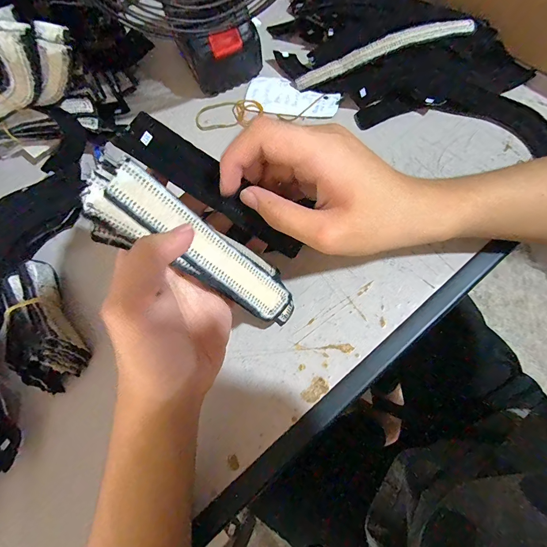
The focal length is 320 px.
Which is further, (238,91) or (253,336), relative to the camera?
(238,91)

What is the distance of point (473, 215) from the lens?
0.212 metres

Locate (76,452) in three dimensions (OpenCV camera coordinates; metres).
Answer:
(-0.161, 0.146, 0.259)

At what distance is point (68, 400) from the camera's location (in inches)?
10.46

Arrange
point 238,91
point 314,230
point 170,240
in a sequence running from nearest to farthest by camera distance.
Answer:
point 170,240 < point 314,230 < point 238,91

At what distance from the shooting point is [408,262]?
11.23 inches

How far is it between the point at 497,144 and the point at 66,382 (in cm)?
45.7

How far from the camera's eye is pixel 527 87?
0.335m

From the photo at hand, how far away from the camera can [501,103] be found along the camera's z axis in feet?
1.039

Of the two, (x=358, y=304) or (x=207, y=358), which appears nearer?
(x=207, y=358)

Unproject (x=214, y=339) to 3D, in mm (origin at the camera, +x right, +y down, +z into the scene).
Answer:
(-39, 44, 210)

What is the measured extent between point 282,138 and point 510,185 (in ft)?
0.559

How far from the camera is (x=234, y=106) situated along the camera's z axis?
356mm

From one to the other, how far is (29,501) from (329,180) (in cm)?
32.3

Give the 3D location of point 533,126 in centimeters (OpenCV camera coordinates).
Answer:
(25.6, -14.4, 31.2)

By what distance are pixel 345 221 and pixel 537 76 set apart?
1.086 feet

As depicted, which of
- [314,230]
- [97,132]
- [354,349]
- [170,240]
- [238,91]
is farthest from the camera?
[238,91]

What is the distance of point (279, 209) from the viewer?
20.1 cm

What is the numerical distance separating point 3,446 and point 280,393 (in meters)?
0.218

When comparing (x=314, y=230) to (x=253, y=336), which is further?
(x=253, y=336)

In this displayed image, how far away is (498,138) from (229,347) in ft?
1.099

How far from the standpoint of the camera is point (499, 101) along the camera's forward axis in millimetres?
317

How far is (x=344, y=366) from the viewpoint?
261 millimetres
